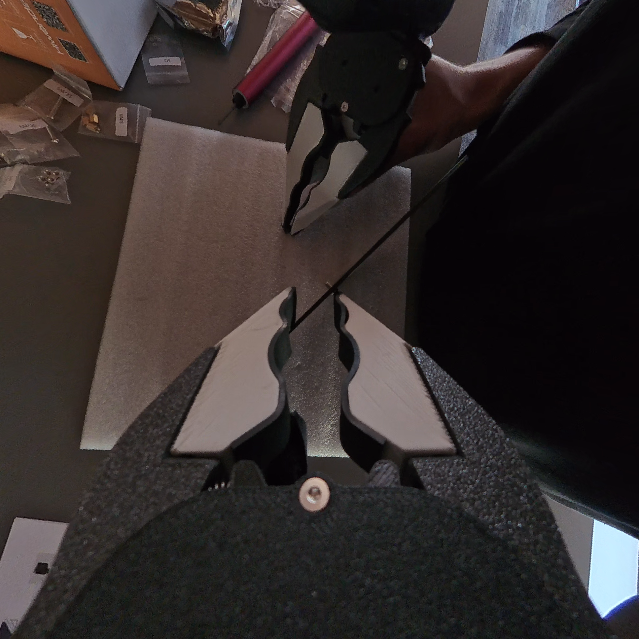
Compute the norm of the vector from the surface at (556, 220) to the surface at (181, 235). [inches] Spell it out.
Answer: twelve inches
Compute the norm of the vector from the surface at (209, 452) to the surface at (484, 366). [inches] Spell it out.
Answer: eight inches
Compute the norm of the vector from the surface at (217, 403) to the surface at (211, 46). [inches] Spell it out.
Answer: sixteen inches
Which is nearer to us in this shot, the surface at (217, 403) or the surface at (87, 264)?
Answer: the surface at (217, 403)
